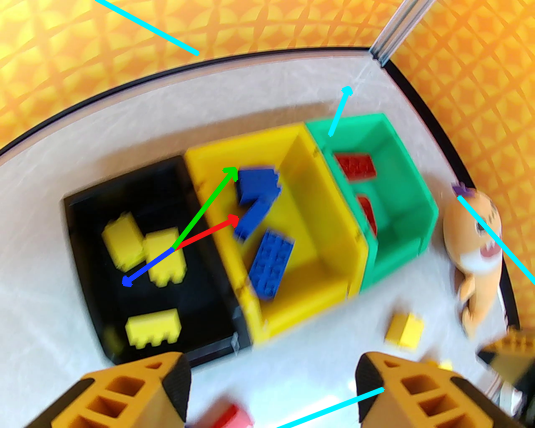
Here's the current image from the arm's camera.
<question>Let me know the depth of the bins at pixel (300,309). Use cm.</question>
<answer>24.6</answer>
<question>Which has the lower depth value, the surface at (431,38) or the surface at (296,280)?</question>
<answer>surface at (296,280)</answer>
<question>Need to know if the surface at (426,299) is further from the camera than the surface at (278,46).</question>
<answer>no</answer>
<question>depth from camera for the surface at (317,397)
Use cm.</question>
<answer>26.6</answer>
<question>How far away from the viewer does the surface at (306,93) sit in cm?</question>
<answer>38.3</answer>
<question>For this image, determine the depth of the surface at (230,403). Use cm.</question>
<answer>24.5</answer>
